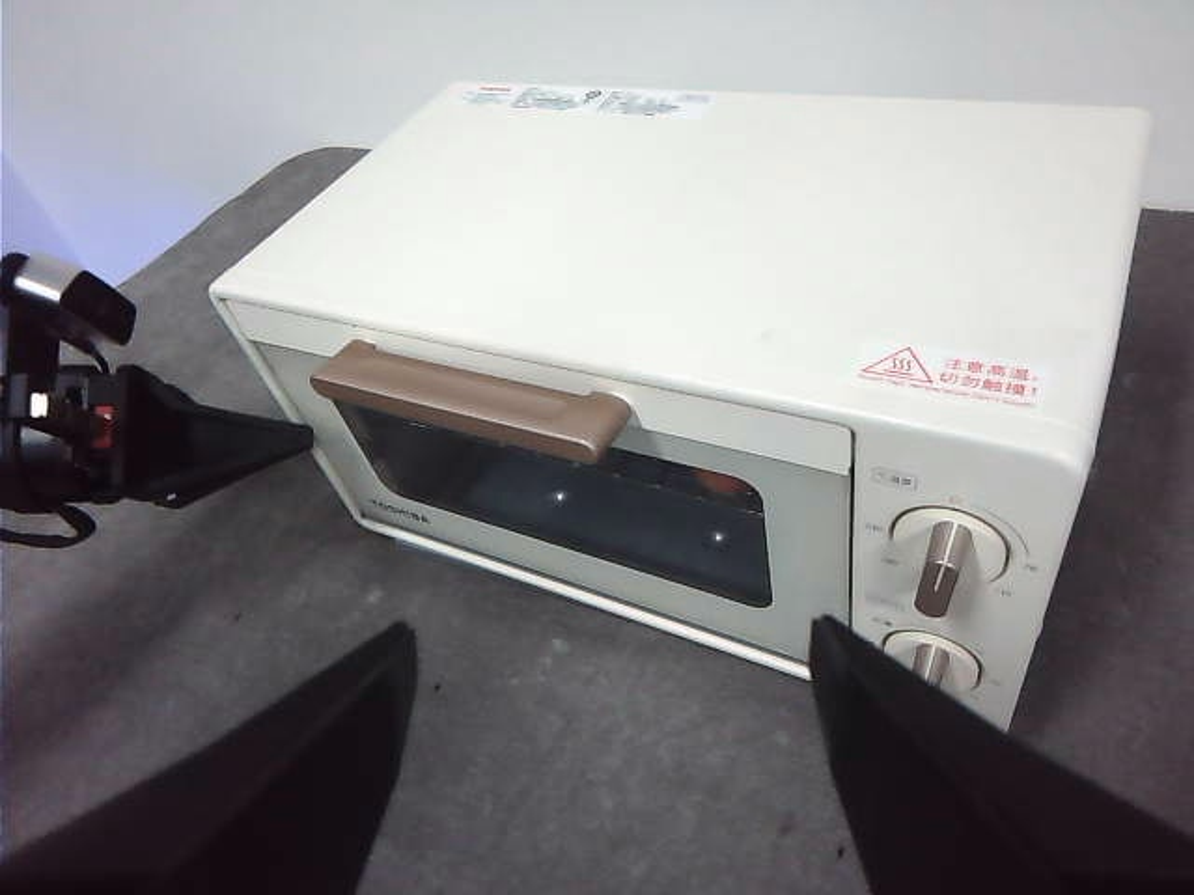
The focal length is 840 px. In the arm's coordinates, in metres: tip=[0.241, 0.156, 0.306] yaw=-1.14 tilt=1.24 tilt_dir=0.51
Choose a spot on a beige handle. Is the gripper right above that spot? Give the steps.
Beige handle: pixel (573, 427)
Going straight down, the gripper lands at: (704, 877)
Error right in the image ≈ -0.033 m
Error up in the image ≈ 0.153 m
Image right, in the arm's axes = (cos(yaw), sin(yaw)) = (cos(-1.14), sin(-1.14)) = (0.418, -0.909)
Image up, in the arm's axes = (-sin(yaw), cos(yaw)) = (0.909, 0.418)
Move = error right × image right + error up × image up = -0.033 × (0.418, -0.909) + 0.153 × (0.909, 0.418) = (0.125, 0.094) m
Goal = tip + move = (0.241, 0.156) + (0.125, 0.094) = (0.366, 0.250) m
Distance to move = √(0.125² + 0.094²) = 0.156 m
Lined up (within 0.02 m)? 0.156 ≥ 0.02, so no
